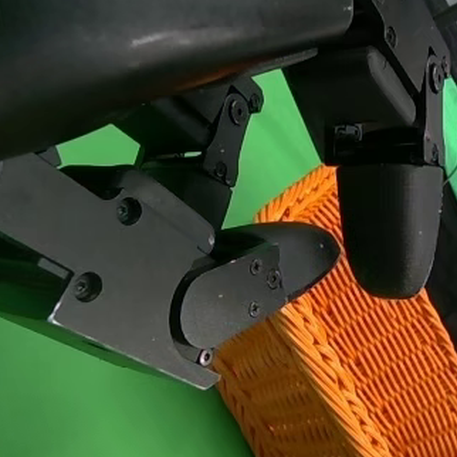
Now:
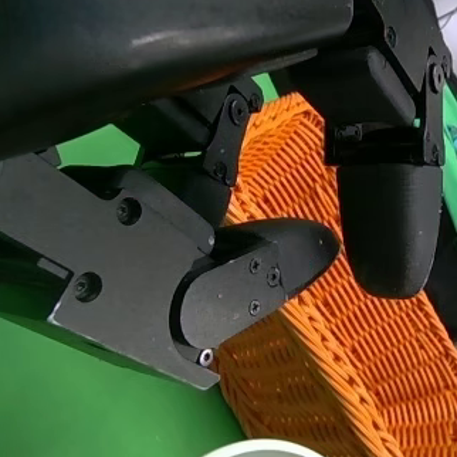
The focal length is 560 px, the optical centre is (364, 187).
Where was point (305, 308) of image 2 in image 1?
[346, 395]
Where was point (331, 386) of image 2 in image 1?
out of view
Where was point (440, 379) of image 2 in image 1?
out of view
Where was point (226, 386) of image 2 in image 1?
out of view
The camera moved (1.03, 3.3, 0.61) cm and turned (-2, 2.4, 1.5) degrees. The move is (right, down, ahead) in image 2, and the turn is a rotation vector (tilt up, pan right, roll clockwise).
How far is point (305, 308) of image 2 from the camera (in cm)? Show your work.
In image 1: (346, 395)
Lens distortion: small
Without the rotation = (346, 395) rotated by (2, -2.4, -1.5) degrees = (328, 374)
Shift in y = 374 - 308 = 66 px
Pixels from centre = 374 - 187 = 187 px
Depth = (focal length · move down - pixels from centre · move ahead) / shift = (560 · 3.3 - 187 · 0.61) / 66 = (1848 - 114.07) / 66 = 1733.93 / 66 = 26.3 cm
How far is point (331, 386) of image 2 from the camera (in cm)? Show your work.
In image 1: out of view, so can't triangulate
Depth by eye ≈ 25.9 cm
